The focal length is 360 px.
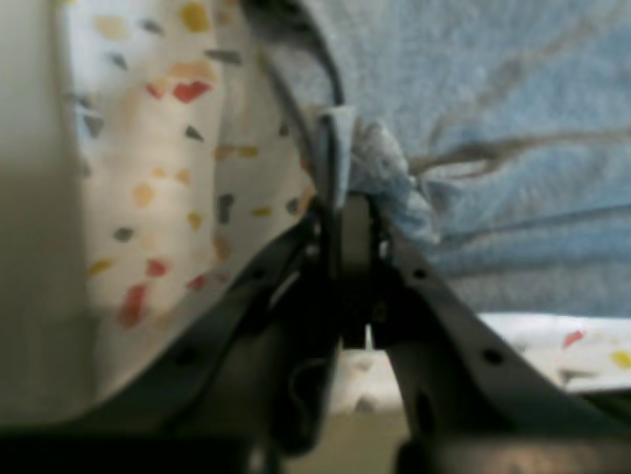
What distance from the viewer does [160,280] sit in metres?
0.183

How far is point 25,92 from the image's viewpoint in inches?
6.89

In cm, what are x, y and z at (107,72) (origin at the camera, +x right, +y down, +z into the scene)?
(-9.3, -7.4, 16.8)

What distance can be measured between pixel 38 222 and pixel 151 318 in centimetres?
7.1

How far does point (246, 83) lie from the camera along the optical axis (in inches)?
7.10

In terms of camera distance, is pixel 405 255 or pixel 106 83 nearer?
pixel 405 255

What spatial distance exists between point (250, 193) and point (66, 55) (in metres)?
0.097

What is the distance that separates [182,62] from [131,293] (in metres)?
0.113

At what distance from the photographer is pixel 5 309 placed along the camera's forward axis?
18.5 centimetres

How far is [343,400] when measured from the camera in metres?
0.185

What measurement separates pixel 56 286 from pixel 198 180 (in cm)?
8.8

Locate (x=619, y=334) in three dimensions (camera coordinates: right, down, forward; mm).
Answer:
(166, 53, 181)

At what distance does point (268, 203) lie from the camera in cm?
18.7

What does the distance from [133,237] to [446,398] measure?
0.161 m

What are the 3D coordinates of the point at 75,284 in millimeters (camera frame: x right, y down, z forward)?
(-119, 23, 186)

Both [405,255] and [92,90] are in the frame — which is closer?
[405,255]

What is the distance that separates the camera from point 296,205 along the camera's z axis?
0.188 m

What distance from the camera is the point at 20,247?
18.2 cm

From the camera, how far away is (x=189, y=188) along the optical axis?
0.181 m

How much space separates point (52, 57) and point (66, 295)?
0.370 feet

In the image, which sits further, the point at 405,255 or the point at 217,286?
the point at 217,286
